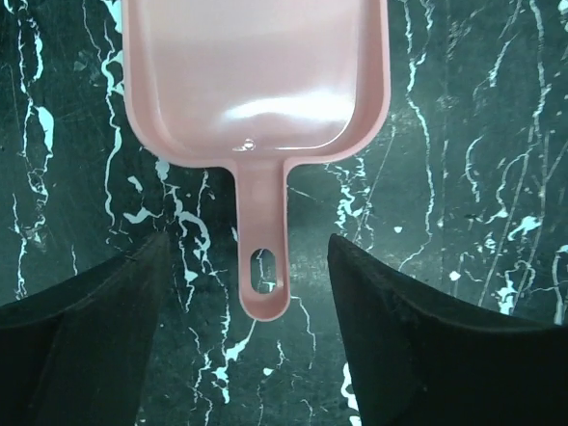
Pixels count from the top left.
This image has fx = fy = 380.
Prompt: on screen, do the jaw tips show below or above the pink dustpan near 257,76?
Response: below

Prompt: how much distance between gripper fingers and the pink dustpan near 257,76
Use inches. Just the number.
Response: 4.6

